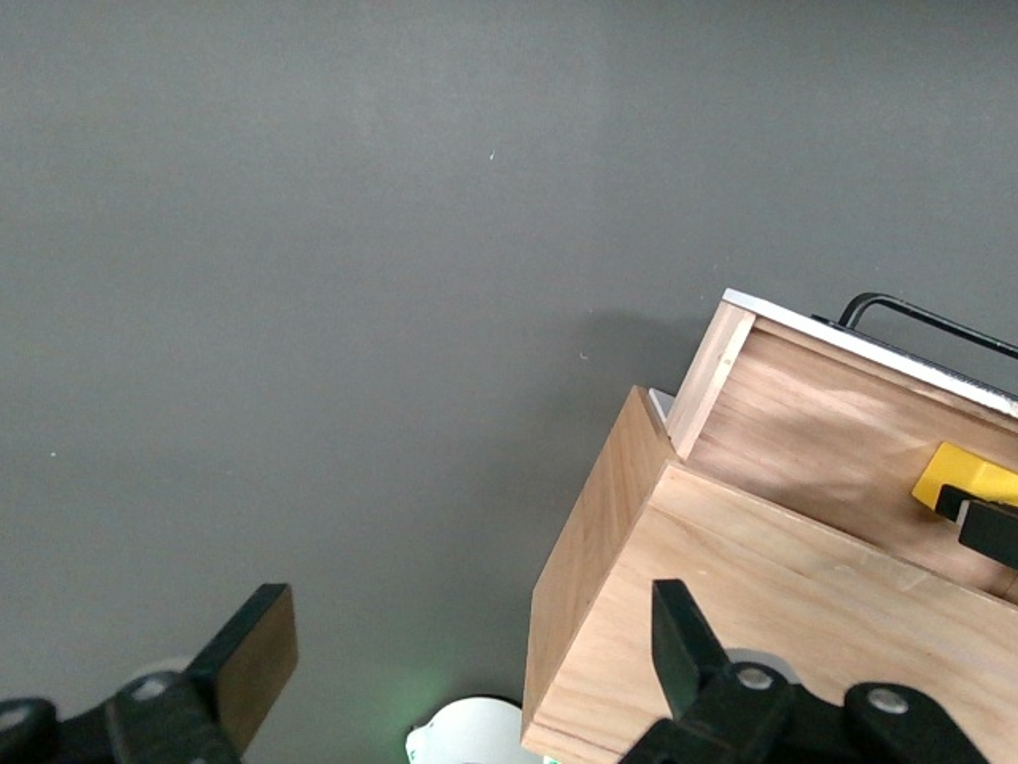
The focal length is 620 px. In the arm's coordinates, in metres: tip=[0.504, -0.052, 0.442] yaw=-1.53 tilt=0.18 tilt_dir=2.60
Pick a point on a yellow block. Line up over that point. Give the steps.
Yellow block: at (951, 465)
Where the gripper would land: (547, 345)
Gap right in the image ≈ 0.304 m
Gap up in the image ≈ -0.068 m
Image right, in the arm's axes = (cos(yaw), sin(yaw)) = (cos(-1.53), sin(-1.53)) = (0.041, -0.999)
Image up, in the arm's axes = (-sin(yaw), cos(yaw)) = (0.999, 0.041)
Move = gap right · image right + gap up · image up = 0.304 · (0.041, -0.999) + (-0.068) · (0.999, 0.041) = (-0.055, -0.306) m
Goal = tip + move = (0.504, -0.052) + (-0.055, -0.306) = (0.449, -0.358) m
Length of the move = √((-0.055)² + (-0.306)²) = 0.311 m
Already lined up (within 0.02 m)? 0.311 ≥ 0.02, so no
